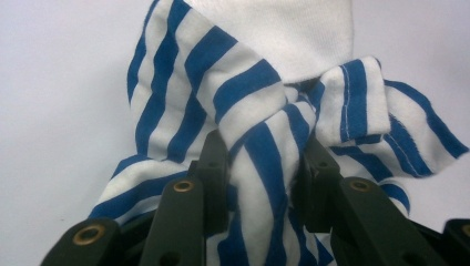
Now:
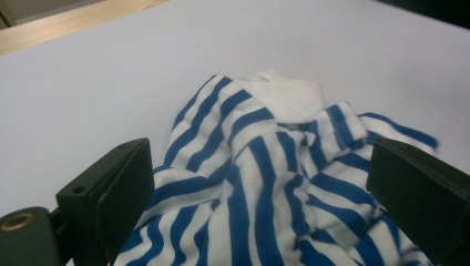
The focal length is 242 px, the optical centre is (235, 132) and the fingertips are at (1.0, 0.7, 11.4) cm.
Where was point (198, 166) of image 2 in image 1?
[184, 155]
